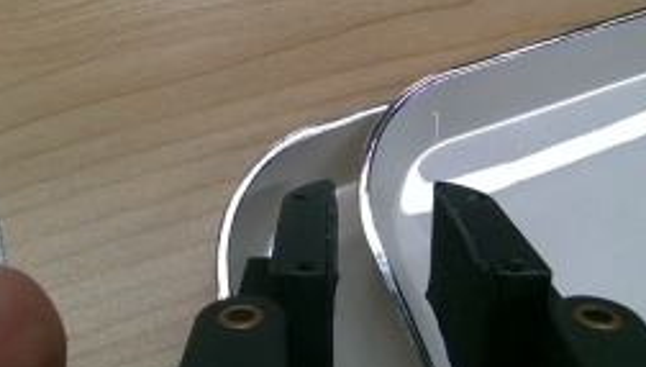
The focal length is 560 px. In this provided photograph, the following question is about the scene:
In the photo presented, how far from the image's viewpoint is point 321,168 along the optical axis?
12.7 cm

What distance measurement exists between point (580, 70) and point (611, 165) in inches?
1.06

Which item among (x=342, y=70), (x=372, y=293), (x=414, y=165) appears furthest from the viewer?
(x=342, y=70)

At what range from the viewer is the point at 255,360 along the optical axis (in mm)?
61

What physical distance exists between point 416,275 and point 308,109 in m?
0.054

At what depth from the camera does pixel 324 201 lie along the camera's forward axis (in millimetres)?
95

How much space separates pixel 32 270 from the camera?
0.116 metres

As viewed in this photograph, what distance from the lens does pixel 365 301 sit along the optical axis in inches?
4.33

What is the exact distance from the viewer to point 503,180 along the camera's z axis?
13.7cm

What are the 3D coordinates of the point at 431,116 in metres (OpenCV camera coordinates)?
(0.026, -0.016, 0.131)

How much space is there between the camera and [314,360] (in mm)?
76

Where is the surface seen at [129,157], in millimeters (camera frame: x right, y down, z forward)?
(-45, -6, 131)

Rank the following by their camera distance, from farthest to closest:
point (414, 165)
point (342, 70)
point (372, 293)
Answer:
point (342, 70) → point (414, 165) → point (372, 293)

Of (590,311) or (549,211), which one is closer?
(590,311)

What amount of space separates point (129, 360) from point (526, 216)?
94 millimetres

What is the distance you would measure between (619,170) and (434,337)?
0.252 ft

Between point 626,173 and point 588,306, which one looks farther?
point 626,173

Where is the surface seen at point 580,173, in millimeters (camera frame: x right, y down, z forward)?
(67, -3, 143)

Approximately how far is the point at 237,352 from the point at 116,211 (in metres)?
0.074

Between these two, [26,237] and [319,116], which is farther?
[319,116]

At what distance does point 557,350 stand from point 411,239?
0.058 meters

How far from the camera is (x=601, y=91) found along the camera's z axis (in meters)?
0.160

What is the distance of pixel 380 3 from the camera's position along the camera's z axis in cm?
16.8
